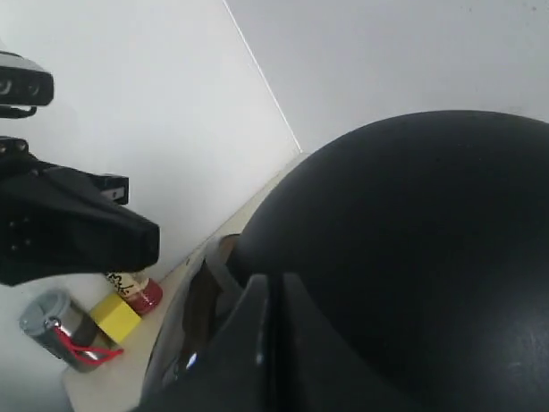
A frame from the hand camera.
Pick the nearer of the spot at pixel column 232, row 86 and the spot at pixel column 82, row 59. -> spot at pixel column 82, row 59
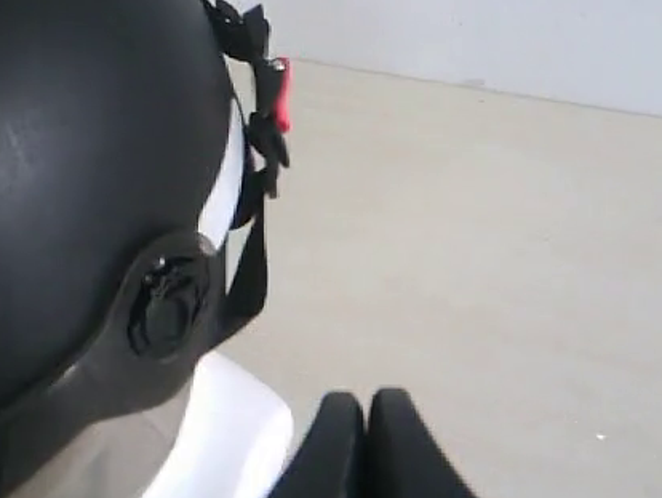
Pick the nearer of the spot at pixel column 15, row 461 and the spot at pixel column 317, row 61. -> spot at pixel column 15, row 461
